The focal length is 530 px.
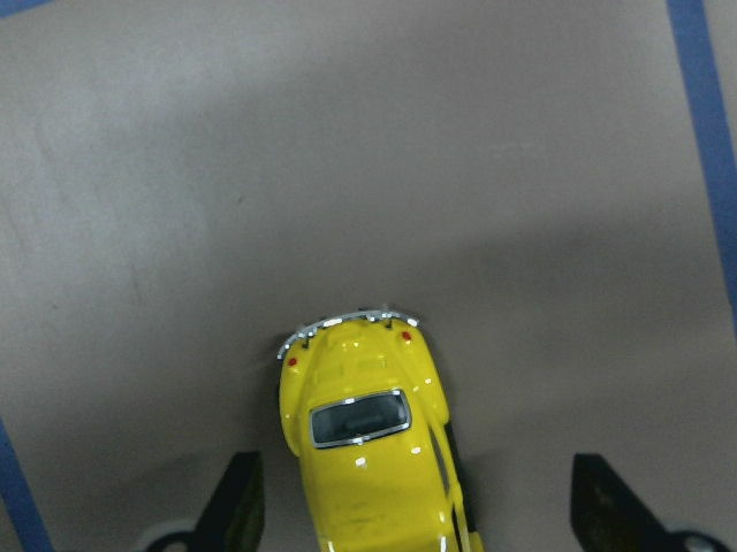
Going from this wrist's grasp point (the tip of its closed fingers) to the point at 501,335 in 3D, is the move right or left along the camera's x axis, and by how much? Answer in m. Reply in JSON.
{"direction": "right", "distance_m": 0.028}

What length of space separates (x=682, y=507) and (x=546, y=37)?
153mm

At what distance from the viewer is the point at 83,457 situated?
17.4 centimetres

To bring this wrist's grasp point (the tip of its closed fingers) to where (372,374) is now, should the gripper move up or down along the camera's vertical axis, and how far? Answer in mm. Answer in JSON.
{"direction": "up", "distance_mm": 32}

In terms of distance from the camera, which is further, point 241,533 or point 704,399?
point 704,399

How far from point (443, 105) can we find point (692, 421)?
0.126m

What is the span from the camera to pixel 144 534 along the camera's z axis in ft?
0.584

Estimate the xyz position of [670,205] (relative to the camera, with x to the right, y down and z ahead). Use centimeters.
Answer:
(8.9, -2.2, 15.9)

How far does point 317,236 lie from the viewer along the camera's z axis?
0.533ft

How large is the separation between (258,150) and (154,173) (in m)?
0.032

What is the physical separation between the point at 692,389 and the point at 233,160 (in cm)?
15.8

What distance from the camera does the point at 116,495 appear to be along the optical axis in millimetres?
176

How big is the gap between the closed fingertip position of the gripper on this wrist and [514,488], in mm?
37

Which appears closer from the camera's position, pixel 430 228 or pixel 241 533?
pixel 241 533

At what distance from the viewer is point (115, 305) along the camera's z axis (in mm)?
167

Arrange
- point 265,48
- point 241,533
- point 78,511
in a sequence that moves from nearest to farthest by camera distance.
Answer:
point 241,533 < point 265,48 < point 78,511

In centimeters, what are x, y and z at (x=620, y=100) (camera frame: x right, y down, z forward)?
(7.2, -5.2, 15.5)

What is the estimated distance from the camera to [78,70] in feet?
0.515

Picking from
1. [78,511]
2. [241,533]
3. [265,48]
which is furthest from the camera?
[78,511]

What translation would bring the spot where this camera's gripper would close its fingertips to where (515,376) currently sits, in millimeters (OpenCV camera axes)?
(33, -27, 7)

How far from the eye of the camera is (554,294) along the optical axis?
0.163m

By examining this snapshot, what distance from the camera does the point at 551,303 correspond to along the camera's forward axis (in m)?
0.164

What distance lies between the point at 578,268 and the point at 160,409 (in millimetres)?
138

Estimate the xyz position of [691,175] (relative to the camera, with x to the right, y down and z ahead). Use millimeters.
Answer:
(94, -30, 157)

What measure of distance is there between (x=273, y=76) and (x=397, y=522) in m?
0.128

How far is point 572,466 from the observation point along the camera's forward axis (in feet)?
0.507
